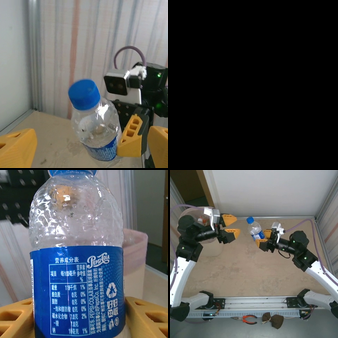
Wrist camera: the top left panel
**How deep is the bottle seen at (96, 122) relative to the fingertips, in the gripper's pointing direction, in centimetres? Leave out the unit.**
4.3

